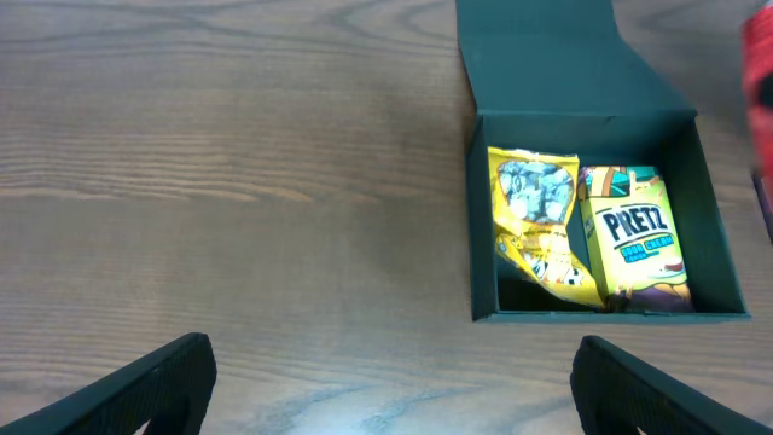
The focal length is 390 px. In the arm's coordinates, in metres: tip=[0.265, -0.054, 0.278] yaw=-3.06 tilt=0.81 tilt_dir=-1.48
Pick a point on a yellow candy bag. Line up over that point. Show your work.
Yellow candy bag: at (533, 177)
Where the gripper would land: (388, 359)
Offset right in the picture ≈ 0.139 m
Offset up in the picture ≈ 0.170 m
Picture right, in the arm's axes = (cos(yaw), sin(yaw)) = (cos(-3.06), sin(-3.06)) = (-0.997, -0.082)
Picture up, in the arm's axes = (-sin(yaw), cos(yaw)) = (0.082, -0.997)
Move = offset right × picture right + offset up × picture up = 0.139 × (-0.997, -0.082) + 0.170 × (0.082, -0.997) = (-0.125, -0.181) m
New position = tip + move = (0.265, -0.054) + (-0.125, -0.181) = (0.140, -0.235) m
Distance to move = √((-0.125)² + (-0.181)²) = 0.220 m
Lined up to begin with (within 0.02 m)? 0.220 ≥ 0.02, so no
